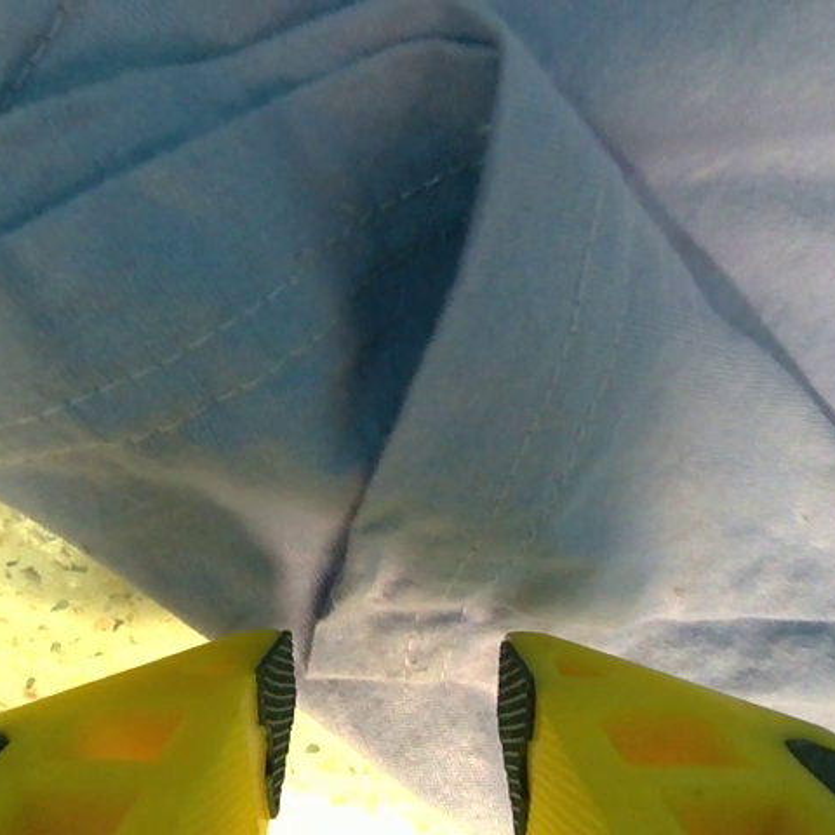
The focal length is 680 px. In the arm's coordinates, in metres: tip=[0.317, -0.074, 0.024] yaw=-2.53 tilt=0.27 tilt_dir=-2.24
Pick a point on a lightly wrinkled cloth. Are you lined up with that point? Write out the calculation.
Lightly wrinkled cloth: pixel (409, 331)
Spot straight below the gripper: (374, 612)
Gap right in the image ≈ 0.004 m
Gap up in the image ≈ 0.045 m
Image right, in the arm's axes = (cos(yaw), sin(yaw)) = (cos(-2.53), sin(-2.53)) = (-0.819, -0.574)
Image up, in the arm's axes = (-sin(yaw), cos(yaw)) = (0.574, -0.819)
Move = gap right · image right + gap up · image up = 0.004 · (-0.819, -0.574) + 0.045 · (0.574, -0.819) = (0.023, -0.039) m
New position = tip + move = (0.317, -0.074) + (0.023, -0.039) = (0.340, -0.113) m
Distance to move = √(0.023² + (-0.039)²) = 0.045 m
Lined up (within 0.02 m)? 0.045 ≥ 0.02, so no
